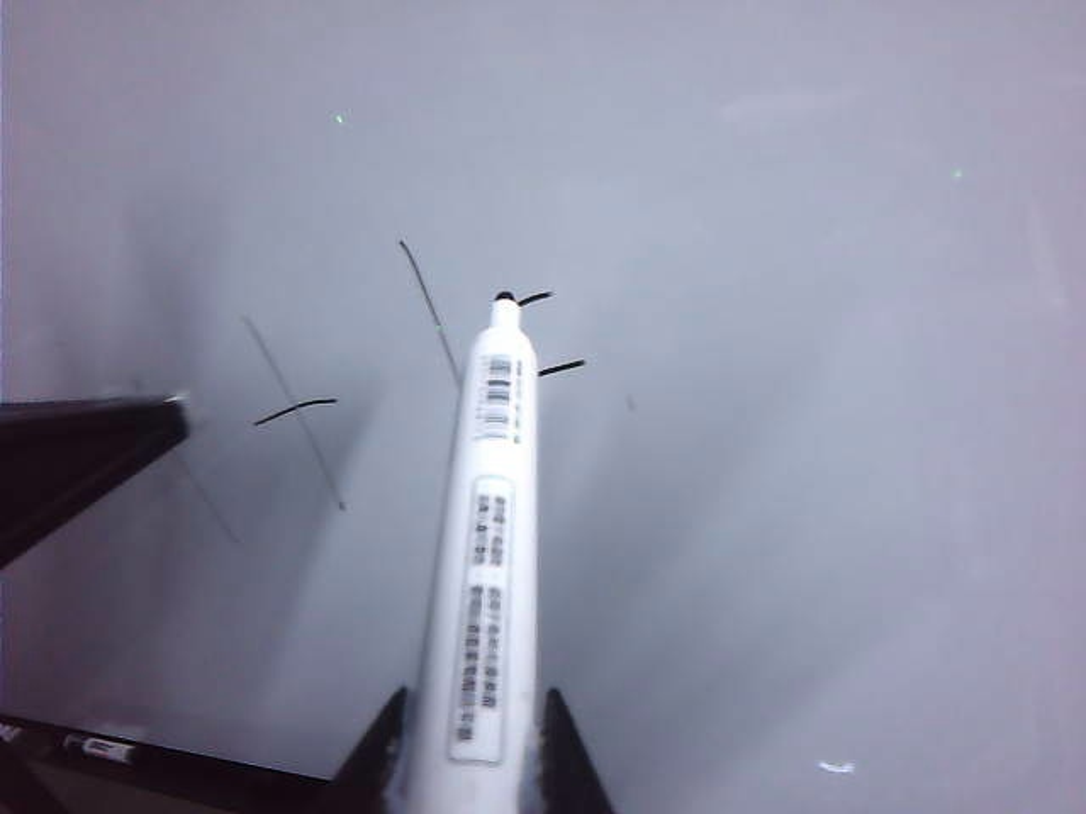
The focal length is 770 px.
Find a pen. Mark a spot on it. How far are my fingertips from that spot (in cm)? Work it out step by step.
Where the fingertips would meet: at (480, 704), depth ~ 9.6 cm
Pen: at (482, 558), depth ~ 10.6 cm
Forward = object depth - fingertip depth = 10.6 - 9.6 = 1.0 cm
Right of the fingertips ~ -0.1 cm
Down from the fingertips ~ -1.6 cm
Total distance = sqrt(forward**2 + right**2 + down**2) = sqrt(1.0**2 + (-0.1)**2 + (-1.6)**2) = 1.9 cm
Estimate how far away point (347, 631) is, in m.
0.451
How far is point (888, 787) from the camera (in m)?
0.336
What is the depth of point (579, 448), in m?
0.309
